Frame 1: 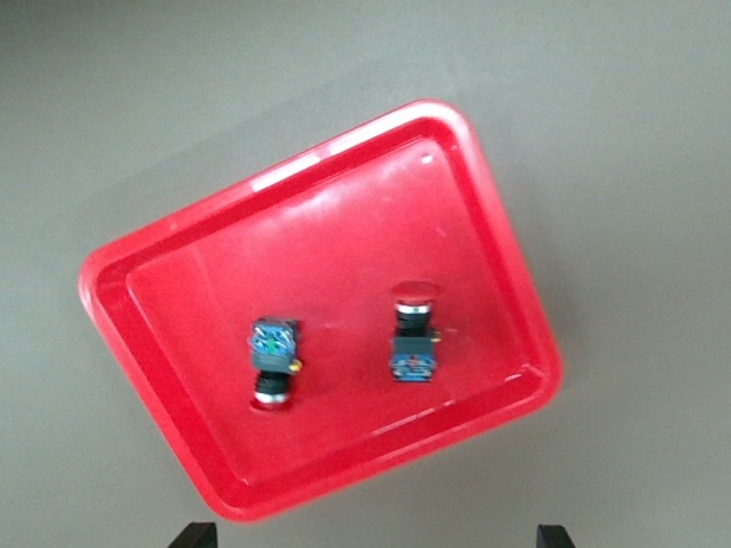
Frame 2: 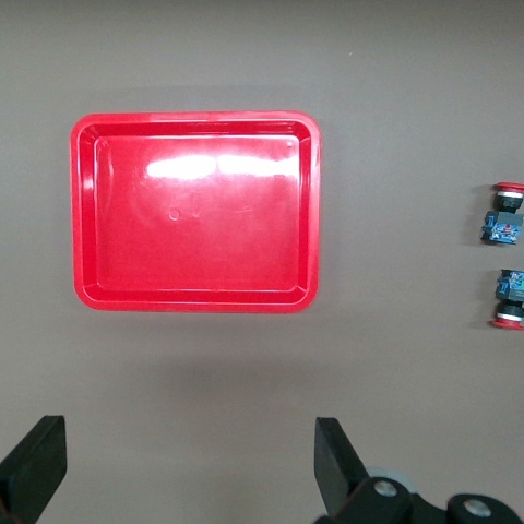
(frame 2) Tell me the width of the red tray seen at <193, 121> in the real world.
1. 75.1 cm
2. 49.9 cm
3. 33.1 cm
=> 3.
